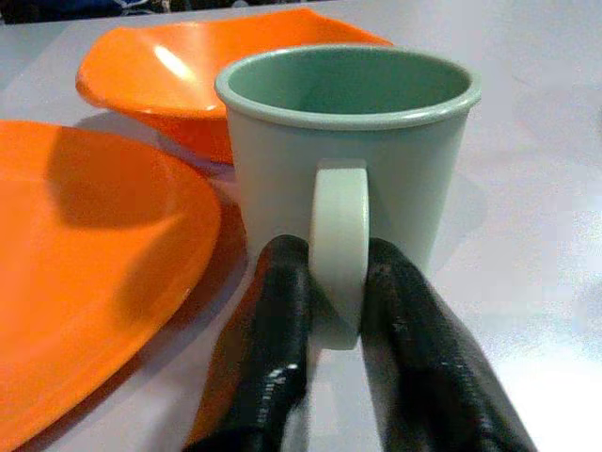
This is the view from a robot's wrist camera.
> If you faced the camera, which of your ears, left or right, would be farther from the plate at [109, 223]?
left
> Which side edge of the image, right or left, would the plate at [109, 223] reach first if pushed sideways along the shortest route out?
left
